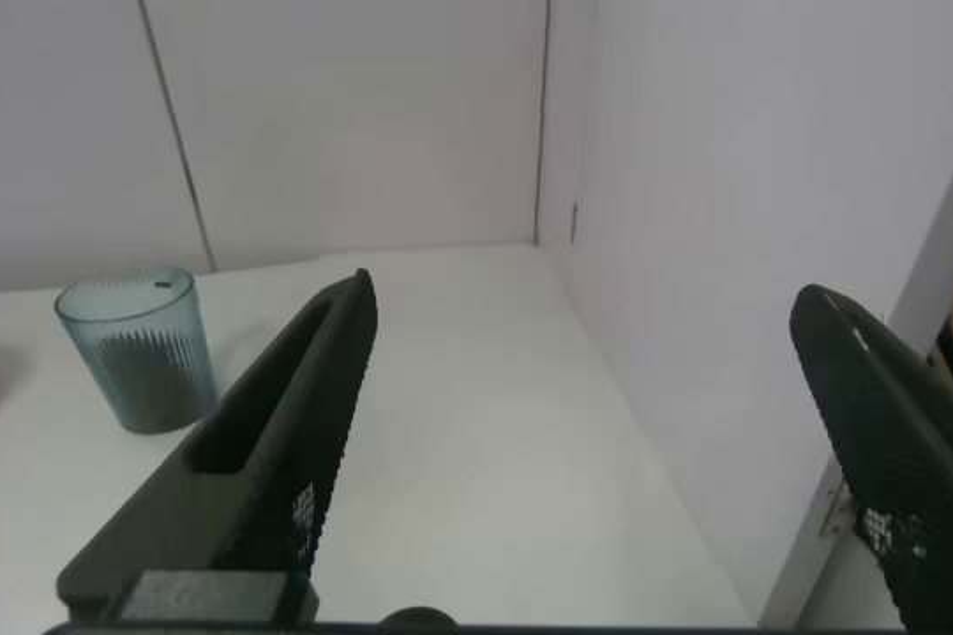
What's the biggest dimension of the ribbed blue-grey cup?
Probably 127 mm.

